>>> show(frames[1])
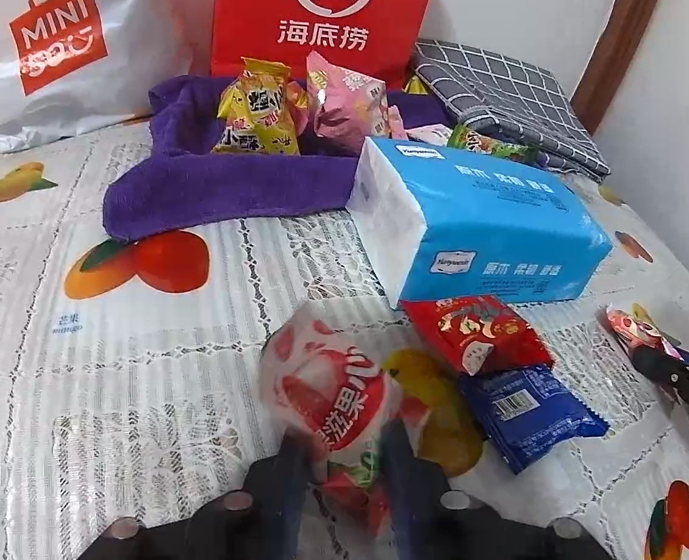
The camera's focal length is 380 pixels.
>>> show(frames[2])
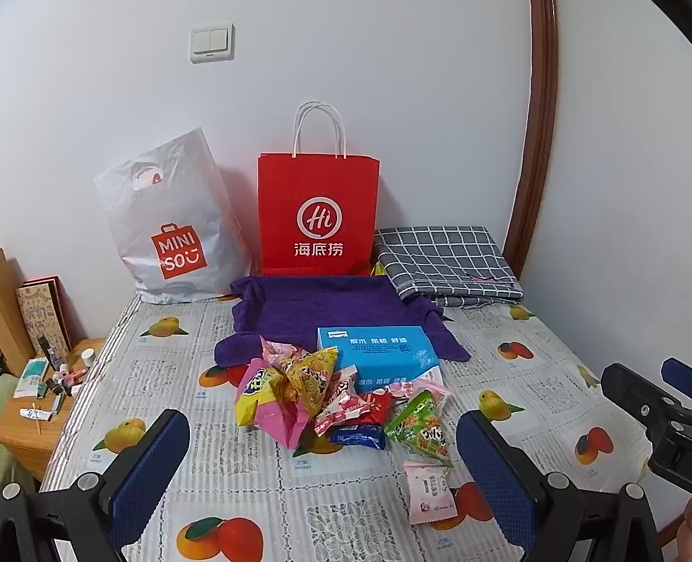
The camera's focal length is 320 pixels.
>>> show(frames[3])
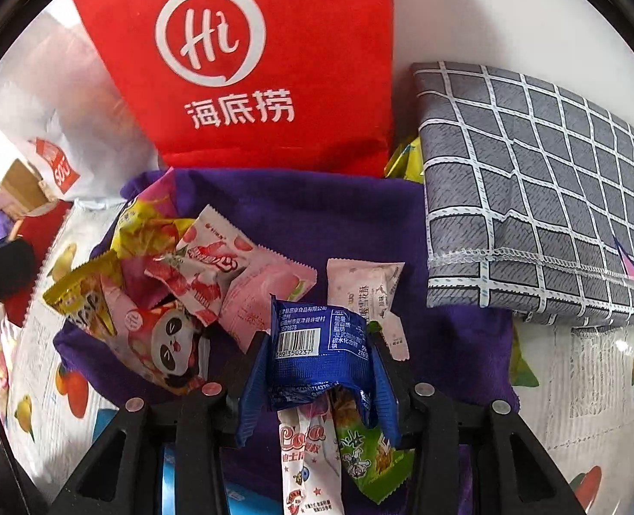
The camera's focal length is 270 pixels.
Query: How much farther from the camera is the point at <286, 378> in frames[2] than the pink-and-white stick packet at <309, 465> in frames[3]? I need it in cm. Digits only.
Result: 27.0
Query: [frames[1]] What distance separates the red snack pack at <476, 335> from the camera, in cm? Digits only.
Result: 15.2
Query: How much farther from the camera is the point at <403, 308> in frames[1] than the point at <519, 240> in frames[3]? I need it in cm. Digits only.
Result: 5.0
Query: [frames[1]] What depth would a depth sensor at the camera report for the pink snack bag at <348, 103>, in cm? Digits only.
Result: 23.9
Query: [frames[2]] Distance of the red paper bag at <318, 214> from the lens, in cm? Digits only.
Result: 60.4
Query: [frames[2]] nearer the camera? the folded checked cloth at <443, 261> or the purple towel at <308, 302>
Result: purple towel
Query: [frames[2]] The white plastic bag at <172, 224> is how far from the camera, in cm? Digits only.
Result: 50.5
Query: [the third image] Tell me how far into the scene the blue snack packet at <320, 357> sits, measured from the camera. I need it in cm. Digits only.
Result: 9.7
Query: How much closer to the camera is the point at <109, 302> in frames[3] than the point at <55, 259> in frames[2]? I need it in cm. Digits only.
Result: 45.7
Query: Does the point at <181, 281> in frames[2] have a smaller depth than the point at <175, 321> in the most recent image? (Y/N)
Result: N
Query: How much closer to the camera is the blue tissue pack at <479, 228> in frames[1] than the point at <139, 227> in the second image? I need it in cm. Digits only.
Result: 32.7
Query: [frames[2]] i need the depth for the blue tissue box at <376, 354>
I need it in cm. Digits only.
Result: 39.8
